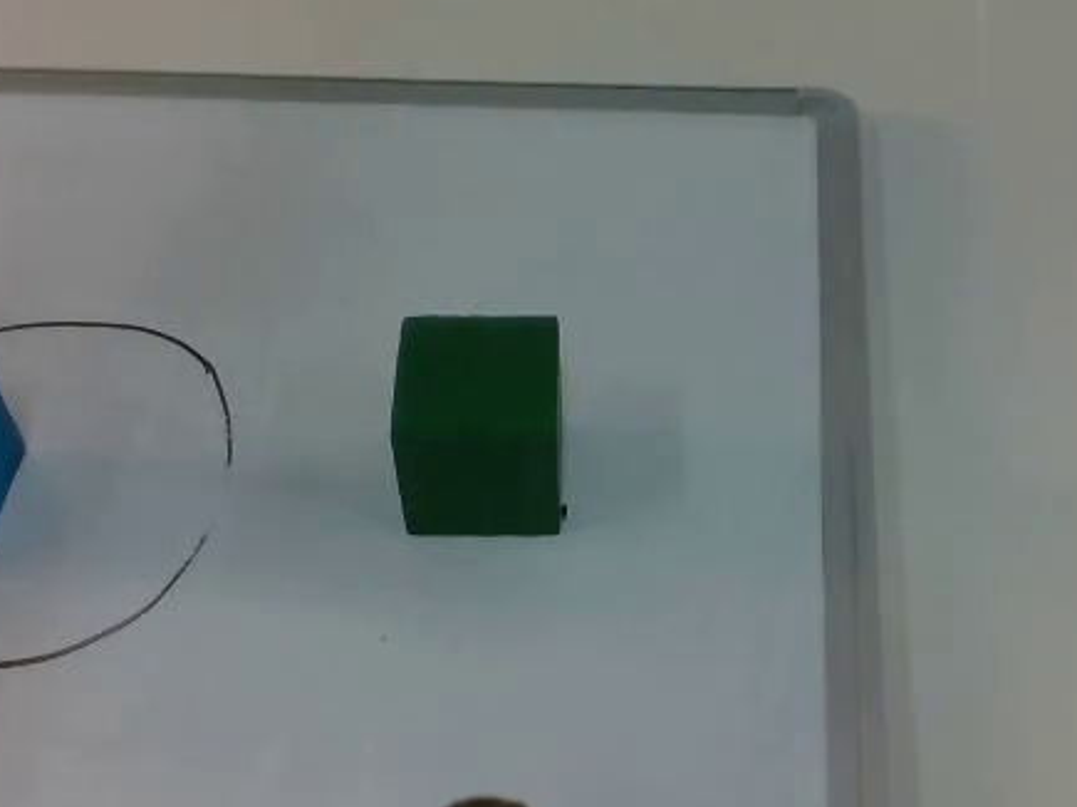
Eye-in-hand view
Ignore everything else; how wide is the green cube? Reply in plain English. About 4.8 centimeters.
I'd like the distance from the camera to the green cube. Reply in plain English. 43.2 centimeters, roughly.
